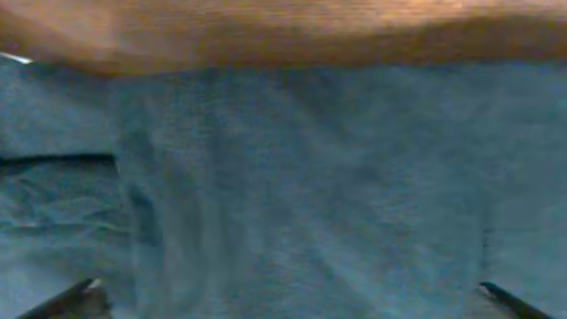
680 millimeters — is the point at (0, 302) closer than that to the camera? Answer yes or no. yes
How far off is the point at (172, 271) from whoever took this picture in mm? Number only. 226
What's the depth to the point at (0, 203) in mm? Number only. 248
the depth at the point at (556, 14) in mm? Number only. 145
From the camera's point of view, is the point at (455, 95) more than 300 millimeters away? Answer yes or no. no
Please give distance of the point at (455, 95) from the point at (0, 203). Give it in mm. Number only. 248
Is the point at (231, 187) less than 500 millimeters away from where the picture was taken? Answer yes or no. yes
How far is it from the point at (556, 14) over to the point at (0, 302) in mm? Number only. 344
